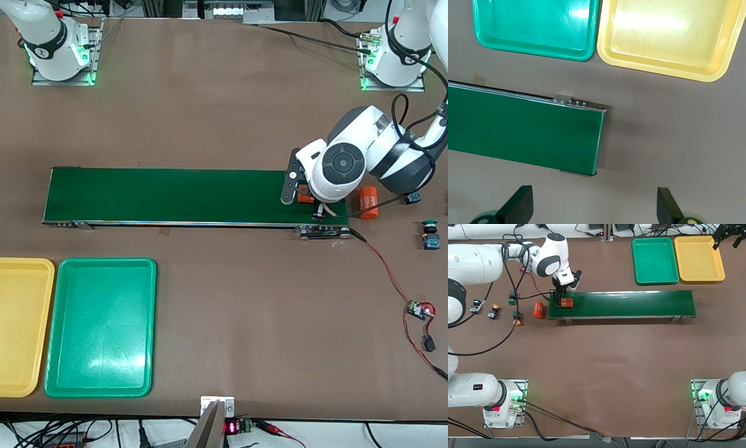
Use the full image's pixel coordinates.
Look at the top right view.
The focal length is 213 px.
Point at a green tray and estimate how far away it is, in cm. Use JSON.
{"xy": [533, 15], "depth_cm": 44.0}
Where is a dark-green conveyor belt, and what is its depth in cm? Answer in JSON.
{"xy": [516, 137], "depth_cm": 45.5}
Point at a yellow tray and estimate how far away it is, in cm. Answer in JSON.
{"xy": [674, 31], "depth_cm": 42.9}
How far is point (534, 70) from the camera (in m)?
0.477
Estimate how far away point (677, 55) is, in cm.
44.2
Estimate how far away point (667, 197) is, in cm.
13.1
